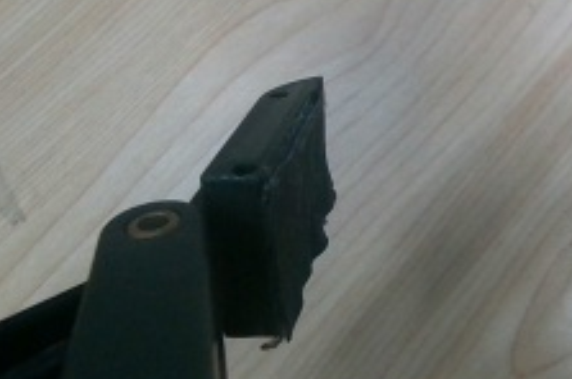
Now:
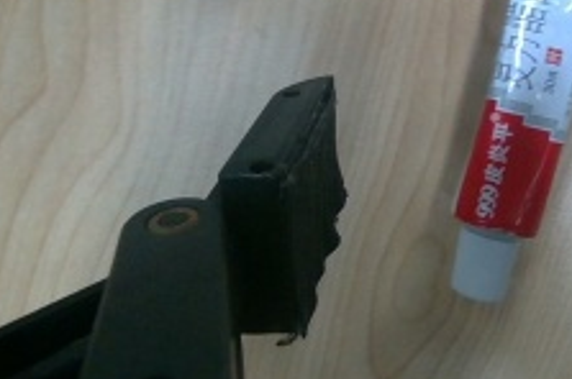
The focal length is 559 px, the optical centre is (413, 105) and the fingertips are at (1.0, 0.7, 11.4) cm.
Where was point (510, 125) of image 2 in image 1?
out of view
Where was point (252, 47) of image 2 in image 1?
[520, 18]
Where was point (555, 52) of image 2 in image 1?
out of view
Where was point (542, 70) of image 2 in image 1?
out of view
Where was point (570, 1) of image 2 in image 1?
out of view
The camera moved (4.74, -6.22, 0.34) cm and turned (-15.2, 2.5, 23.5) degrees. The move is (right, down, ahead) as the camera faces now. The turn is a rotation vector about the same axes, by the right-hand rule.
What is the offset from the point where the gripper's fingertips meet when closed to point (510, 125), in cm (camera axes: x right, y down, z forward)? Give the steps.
Match in image 1: out of view, so can't triangulate
Depth by eye ≈ 12.7 cm
Right of the camera = (x - centre x) · depth / focal length = (510 - 413) · 12.7 / 559 = 2.2 cm
Down from the camera = (y - centre y) · depth / focal length = (125 - 105) · 12.7 / 559 = 0.5 cm
From the fingertips = (right, down, depth) - fingertips = (2.2, 0.5, 12.7) - (1.0, 0.7, 11.4) = (1.2, -0.2, 1.3) cm
Between the fingers? maybe
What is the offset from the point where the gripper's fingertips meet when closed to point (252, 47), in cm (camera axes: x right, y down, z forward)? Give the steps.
Match in image 1: (520, 18)
Lens distortion: small
With the camera's turn undone = (520, 18) rotated by (15.2, -2.5, -23.5) degrees = (425, -174)
Disparity in y = -174 - 47 = -221 px
Pixels from centre = -174 - 105 = -279 px
Depth = (focal length · move down - pixels from centre · move ahead) / disparity = (559 · (-6.22) - (-279) · 0.34) / (-221) = (-3476.98 - (-94.86)) / (-221) = -3382.12 / (-221) = 15.3 cm
Right of the camera = (x - centre x) · depth / focal length = (252 - 413) · 15.3 / 559 = -4.4 cm
Down from the camera = (y - centre y) · depth / focal length = (47 - 105) · 15.3 / 559 = -1.6 cm
From the fingertips = (right, down, depth) - fingertips = (-4.4, -1.6, 15.3) - (1.0, 0.7, 11.4) = (-5.4, -2.3, 3.9) cm
Between the fingers? no
